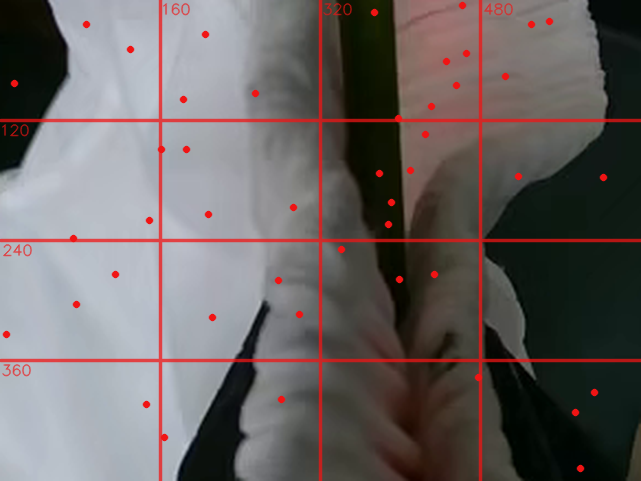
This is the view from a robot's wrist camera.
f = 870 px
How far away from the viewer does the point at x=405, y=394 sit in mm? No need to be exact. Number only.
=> 90
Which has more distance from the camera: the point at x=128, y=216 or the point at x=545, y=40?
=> point at x=128, y=216
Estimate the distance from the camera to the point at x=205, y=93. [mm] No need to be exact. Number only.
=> 189
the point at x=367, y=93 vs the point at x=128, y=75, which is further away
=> point at x=128, y=75
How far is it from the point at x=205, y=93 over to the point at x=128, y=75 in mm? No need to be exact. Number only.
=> 38
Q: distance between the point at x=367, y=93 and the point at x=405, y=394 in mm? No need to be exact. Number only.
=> 33
